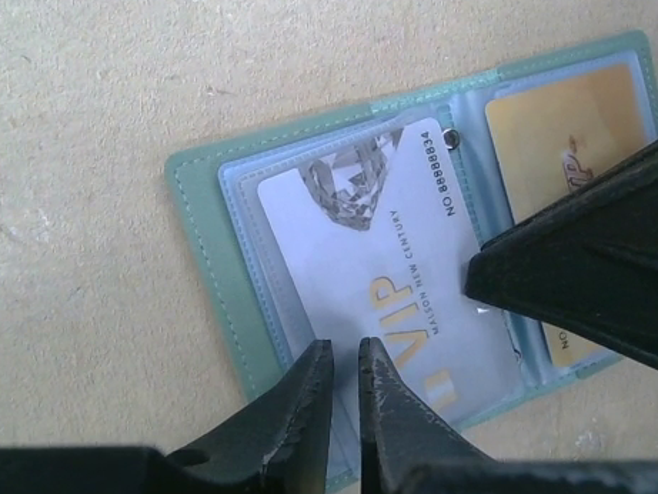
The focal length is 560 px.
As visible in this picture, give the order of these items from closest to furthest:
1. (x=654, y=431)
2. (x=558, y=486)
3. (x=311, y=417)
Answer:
1. (x=558, y=486)
2. (x=311, y=417)
3. (x=654, y=431)

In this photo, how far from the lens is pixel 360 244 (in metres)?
0.157

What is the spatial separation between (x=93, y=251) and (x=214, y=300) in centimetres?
3.3

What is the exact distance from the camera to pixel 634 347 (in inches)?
5.06

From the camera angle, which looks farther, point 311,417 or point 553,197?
point 553,197

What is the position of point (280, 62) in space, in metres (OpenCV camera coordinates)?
(-0.013, -0.051, 0.155)

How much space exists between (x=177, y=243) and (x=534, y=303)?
97 mm

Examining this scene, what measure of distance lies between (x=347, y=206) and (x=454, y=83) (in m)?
0.051

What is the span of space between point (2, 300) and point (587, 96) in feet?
0.579

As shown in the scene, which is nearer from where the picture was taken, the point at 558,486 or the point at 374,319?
the point at 558,486

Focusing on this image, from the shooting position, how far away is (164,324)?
151 millimetres

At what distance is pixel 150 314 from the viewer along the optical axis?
5.91 inches

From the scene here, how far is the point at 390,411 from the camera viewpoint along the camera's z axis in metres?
0.090

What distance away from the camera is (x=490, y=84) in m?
0.167

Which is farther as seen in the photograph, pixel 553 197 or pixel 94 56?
pixel 553 197

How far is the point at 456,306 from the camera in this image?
0.163 m

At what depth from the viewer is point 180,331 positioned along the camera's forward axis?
5.97 inches

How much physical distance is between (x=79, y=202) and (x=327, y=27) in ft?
0.267

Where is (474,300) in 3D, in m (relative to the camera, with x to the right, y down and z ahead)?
(0.044, 0.016, 0.164)

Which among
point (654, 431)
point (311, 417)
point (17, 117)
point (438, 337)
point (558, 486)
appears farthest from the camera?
point (654, 431)

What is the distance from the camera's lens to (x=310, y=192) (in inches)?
6.09

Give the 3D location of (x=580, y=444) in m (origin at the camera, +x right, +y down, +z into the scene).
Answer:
(0.086, 0.068, 0.181)

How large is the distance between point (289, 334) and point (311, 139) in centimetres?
5.5
